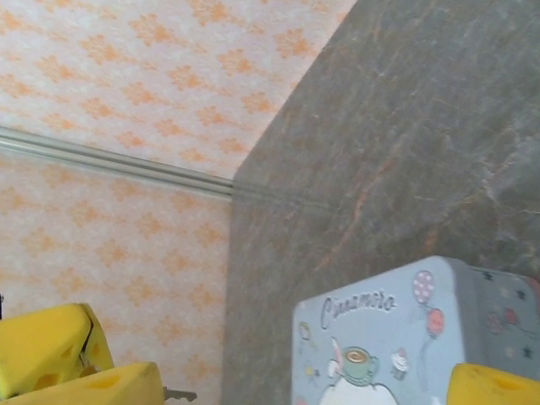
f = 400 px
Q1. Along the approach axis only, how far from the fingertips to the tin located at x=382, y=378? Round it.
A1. 10 cm in the pointing direction.

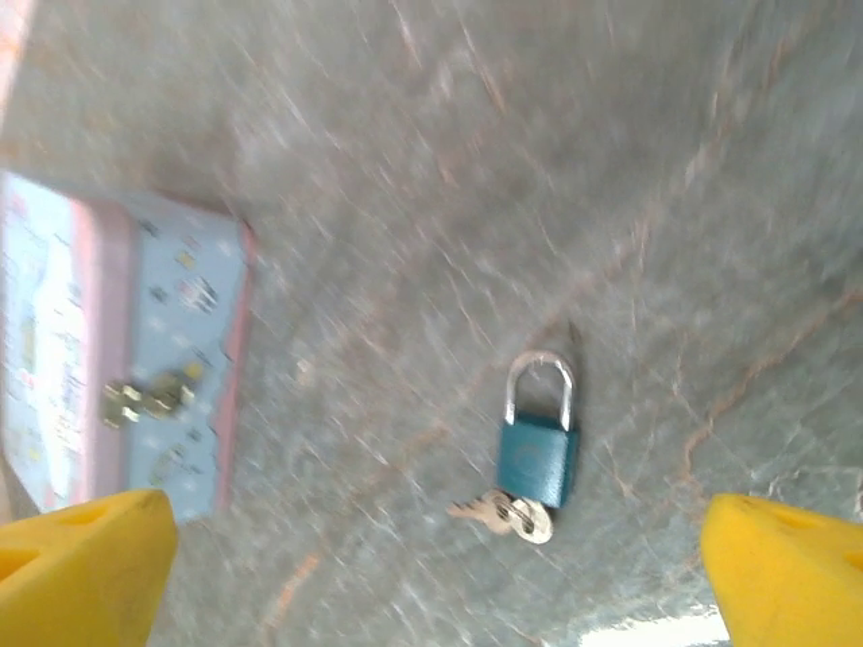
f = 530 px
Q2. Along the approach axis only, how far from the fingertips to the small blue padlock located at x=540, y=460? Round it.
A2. 6 cm in the pointing direction.

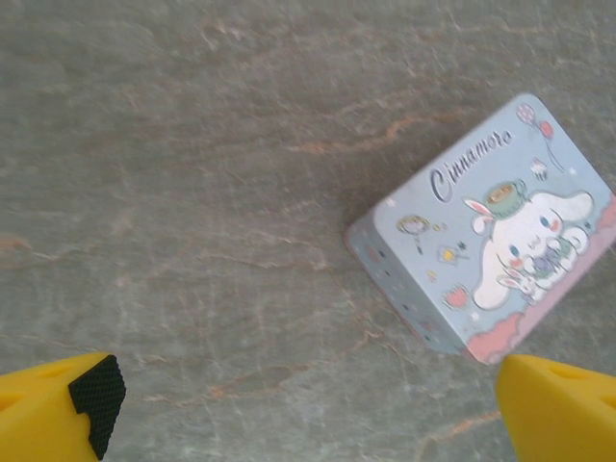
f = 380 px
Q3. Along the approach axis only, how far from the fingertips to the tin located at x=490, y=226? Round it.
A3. 17 cm in the pointing direction.

